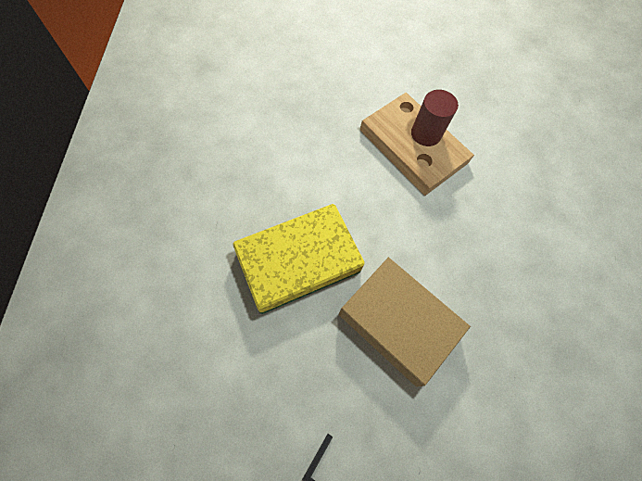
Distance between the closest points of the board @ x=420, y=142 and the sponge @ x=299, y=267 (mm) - 96 millimetres
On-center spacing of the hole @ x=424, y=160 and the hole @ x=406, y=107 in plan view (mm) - 74 millimetres
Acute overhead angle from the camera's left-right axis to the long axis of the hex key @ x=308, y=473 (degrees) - 58 deg
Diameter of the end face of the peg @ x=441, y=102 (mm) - 35 millimetres
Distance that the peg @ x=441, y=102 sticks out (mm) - 51 millimetres
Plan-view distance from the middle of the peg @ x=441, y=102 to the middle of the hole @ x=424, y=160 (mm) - 36 millimetres
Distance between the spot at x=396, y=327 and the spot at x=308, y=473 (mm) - 141 millimetres
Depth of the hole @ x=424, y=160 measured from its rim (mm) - 11 millimetres
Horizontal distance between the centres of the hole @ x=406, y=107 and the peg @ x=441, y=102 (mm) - 41 millimetres
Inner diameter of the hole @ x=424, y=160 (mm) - 17 millimetres
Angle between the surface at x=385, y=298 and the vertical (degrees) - 90 deg
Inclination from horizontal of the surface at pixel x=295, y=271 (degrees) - 0 deg
